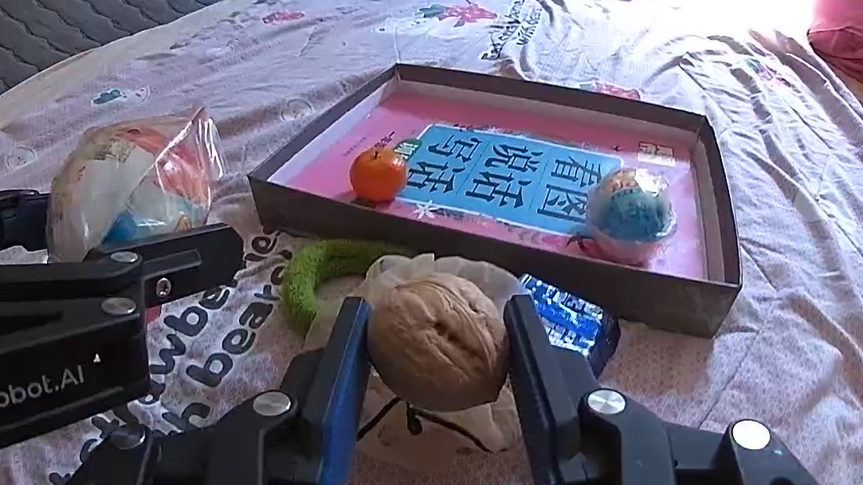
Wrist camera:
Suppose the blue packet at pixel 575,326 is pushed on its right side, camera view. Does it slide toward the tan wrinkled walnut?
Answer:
yes
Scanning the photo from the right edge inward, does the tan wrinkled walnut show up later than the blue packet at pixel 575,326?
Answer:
yes
